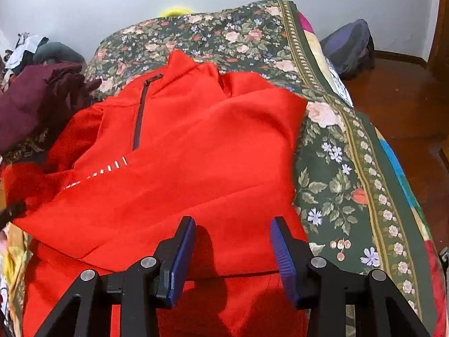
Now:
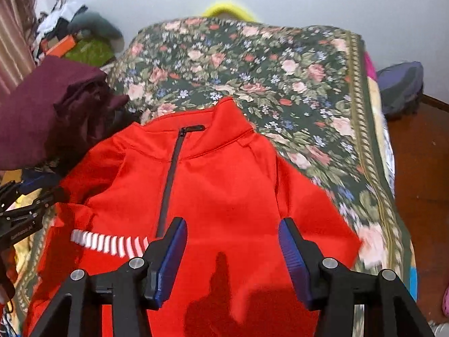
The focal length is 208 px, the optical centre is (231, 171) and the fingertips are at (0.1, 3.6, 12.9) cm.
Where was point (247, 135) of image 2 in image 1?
[197, 67]
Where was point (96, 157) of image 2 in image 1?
[79, 121]
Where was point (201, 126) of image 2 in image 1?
[161, 74]
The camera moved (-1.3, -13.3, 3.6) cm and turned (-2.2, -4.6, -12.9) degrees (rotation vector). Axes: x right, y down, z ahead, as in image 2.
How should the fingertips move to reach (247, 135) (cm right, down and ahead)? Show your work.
In image 1: (197, 67)
Lens distortion: too large to triangulate
Estimated depth ≈ 25.2 cm
Right of the camera ≈ 2.0 cm
Down from the camera ≈ -4.5 cm
From the fingertips = (right, down, depth) - fingertips = (2.0, -4.5, 25.2) - (0.1, 3.6, 12.9) = (1.9, -8.1, 12.3) cm
Between the fingers? no
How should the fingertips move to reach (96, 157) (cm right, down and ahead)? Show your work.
In image 1: (79, 121)
Lens distortion: too large to triangulate
Estimated depth ≈ 26.7 cm
Right of the camera ≈ -20.3 cm
Down from the camera ≈ -2.2 cm
From the fingertips = (right, down, depth) - fingertips = (-20.3, -2.2, 26.7) - (0.1, 3.6, 12.9) = (-20.4, -5.8, 13.8) cm
Between the fingers? no
